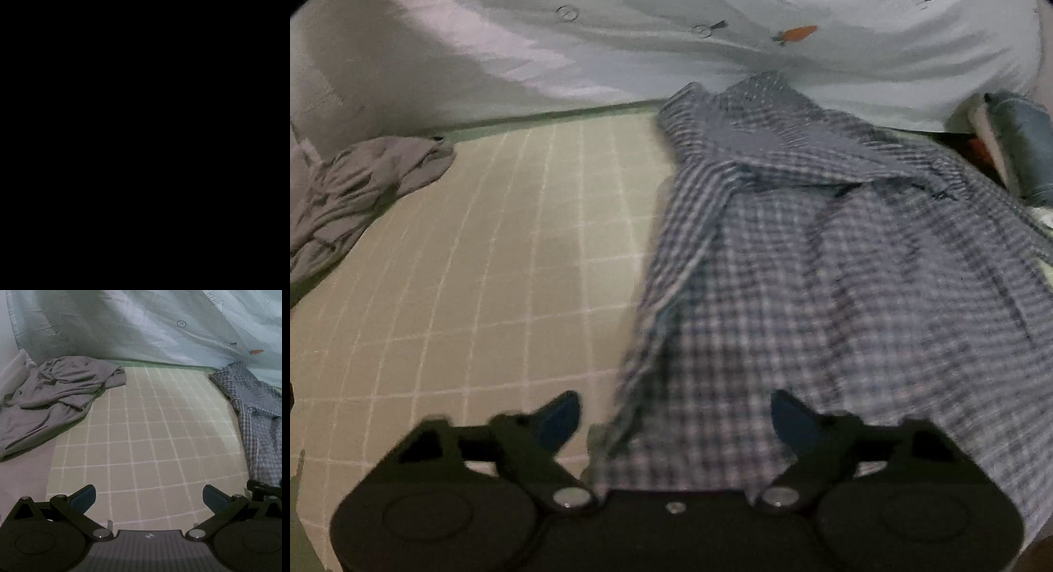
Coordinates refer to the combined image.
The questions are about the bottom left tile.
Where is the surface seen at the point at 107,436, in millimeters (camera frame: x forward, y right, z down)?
(289, -61, 9)

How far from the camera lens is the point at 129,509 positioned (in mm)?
200

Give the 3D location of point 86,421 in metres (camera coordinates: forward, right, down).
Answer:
(0.313, -0.110, -0.020)

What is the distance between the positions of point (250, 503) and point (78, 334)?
0.549 m

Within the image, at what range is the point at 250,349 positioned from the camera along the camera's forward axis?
1.544 ft

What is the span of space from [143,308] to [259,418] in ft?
1.472

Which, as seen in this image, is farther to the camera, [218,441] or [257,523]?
[218,441]

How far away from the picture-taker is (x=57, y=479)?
0.725ft

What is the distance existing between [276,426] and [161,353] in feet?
1.399

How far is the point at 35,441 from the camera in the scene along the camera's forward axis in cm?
25.5

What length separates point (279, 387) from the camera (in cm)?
60.2

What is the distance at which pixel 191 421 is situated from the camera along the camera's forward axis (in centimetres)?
33.5

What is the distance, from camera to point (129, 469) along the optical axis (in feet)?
0.802

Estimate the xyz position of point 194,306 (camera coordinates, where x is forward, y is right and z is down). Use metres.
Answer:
(0.347, 0.147, -0.365)

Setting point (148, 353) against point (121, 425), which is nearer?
point (121, 425)

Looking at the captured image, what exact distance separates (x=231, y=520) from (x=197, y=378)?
511 mm

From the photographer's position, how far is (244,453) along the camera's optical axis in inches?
11.15

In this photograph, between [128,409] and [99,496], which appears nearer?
[99,496]

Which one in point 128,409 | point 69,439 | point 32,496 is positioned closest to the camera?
point 32,496

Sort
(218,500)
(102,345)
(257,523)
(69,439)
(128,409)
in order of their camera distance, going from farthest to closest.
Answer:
(102,345), (128,409), (69,439), (218,500), (257,523)

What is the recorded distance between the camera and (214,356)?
1.694 feet

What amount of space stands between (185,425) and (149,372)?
24.6cm

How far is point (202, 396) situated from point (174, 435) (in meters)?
0.192
